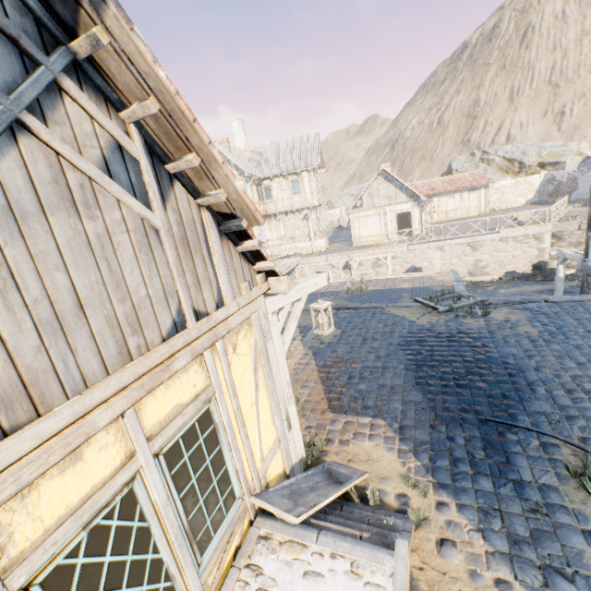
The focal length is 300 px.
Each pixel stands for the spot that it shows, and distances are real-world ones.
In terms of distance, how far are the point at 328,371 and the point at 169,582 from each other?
5.38 metres

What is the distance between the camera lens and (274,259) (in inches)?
1006

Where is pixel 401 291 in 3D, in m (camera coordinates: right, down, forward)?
(4.42, -0.17, 12.34)

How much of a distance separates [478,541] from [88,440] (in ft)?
13.8

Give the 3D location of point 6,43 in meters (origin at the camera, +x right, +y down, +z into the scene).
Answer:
(-1.54, -1.34, 1.57)

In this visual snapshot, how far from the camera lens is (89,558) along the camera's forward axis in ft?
5.87

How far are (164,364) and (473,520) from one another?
4092 mm

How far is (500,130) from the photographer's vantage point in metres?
53.8

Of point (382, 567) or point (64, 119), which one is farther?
point (382, 567)

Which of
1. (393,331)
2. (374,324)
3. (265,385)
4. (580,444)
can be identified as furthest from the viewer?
(374,324)

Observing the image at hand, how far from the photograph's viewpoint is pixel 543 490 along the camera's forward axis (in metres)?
3.79

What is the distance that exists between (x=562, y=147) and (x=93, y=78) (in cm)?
4793

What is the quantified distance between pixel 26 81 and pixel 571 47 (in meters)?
86.9

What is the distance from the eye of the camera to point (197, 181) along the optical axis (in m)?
2.70

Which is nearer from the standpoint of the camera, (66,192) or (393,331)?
(66,192)

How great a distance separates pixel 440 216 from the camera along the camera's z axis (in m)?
32.2

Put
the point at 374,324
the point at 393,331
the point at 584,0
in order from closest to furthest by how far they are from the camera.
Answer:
the point at 393,331, the point at 374,324, the point at 584,0

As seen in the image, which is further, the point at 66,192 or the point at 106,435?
the point at 106,435

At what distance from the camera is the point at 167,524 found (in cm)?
227

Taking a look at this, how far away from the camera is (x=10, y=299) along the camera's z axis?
5.03ft

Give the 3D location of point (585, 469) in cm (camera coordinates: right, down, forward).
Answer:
(389, 233, 395)

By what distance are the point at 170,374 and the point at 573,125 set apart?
2709 inches

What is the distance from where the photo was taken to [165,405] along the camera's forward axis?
7.74 feet
